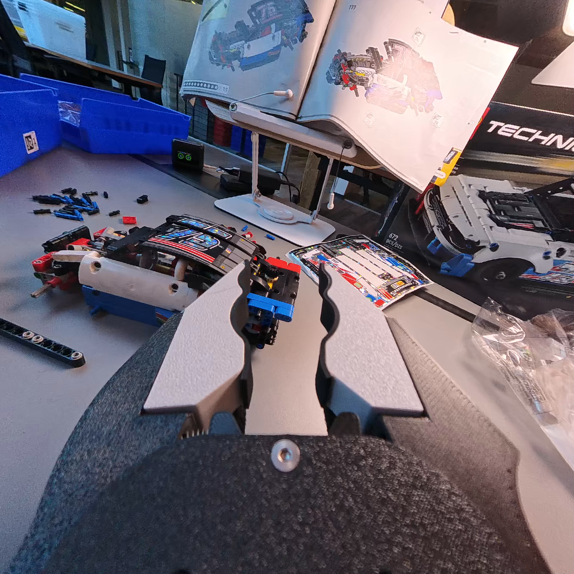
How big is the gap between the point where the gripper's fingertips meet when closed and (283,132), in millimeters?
322

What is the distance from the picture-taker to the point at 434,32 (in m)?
0.327

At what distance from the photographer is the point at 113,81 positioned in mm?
3550

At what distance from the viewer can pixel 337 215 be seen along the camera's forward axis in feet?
9.972

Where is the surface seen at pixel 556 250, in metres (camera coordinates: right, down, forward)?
(0.371, -0.050, 0.331)

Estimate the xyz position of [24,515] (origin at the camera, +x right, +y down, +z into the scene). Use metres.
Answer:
(-0.124, 0.108, 0.113)

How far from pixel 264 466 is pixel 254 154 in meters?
0.498

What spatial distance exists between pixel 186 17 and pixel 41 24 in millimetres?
2225

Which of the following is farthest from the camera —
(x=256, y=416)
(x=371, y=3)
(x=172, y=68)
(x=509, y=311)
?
(x=172, y=68)

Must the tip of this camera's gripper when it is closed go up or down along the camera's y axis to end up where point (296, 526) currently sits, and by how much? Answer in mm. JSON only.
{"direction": "down", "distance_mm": 55}

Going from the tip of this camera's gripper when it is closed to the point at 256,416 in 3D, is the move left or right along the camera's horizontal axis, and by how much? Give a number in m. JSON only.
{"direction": "left", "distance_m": 0.023}

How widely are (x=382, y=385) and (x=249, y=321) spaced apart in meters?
0.163

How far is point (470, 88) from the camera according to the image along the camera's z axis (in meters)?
0.336

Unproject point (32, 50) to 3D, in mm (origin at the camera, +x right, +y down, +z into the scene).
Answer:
(-2623, -2435, 2478)

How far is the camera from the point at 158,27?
424.6 centimetres

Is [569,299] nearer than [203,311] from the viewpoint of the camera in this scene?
No

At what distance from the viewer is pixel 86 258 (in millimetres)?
194

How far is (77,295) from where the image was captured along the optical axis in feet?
0.727

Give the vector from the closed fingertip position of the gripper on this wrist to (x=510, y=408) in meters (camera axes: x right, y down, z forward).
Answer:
(0.225, 0.136, 0.090)

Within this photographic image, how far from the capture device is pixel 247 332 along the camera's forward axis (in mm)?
227

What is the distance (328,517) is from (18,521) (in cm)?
16.4

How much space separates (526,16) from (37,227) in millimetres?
707

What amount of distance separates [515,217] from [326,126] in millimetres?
304

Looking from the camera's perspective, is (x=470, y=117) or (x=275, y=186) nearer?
(x=470, y=117)

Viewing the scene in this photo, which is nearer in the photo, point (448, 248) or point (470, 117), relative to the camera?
point (470, 117)

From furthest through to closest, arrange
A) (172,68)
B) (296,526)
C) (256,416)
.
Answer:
(172,68) → (256,416) → (296,526)

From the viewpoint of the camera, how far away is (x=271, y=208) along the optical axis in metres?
0.510
